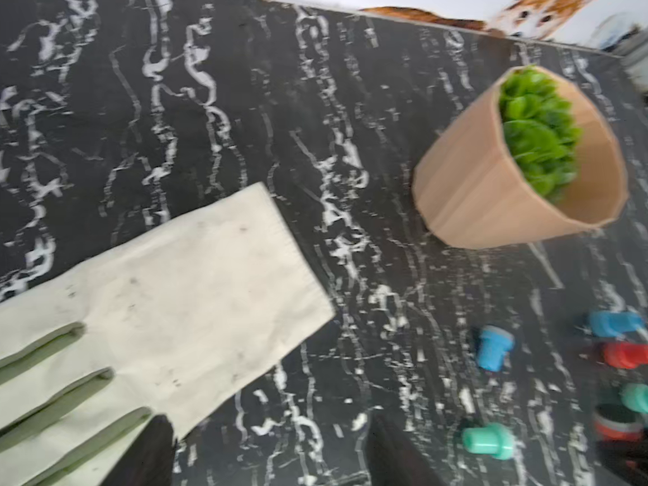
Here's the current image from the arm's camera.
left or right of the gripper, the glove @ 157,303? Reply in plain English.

Hmm, left.

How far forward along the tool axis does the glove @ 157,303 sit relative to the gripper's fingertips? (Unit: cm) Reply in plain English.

Approx. 15.9 cm.

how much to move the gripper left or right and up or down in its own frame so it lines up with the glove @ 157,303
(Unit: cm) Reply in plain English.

It's 8.7 cm to the left and 8.6 cm down in the gripper's frame.

